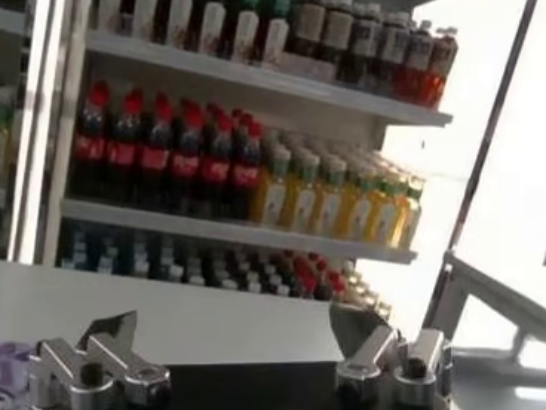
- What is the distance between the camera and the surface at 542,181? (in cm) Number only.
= 212.2
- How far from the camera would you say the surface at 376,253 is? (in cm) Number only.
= 124.3
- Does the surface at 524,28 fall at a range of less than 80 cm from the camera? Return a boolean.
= false
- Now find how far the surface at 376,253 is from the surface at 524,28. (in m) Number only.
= 0.591
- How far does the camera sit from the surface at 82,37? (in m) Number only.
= 0.929
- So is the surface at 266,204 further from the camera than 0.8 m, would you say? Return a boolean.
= true
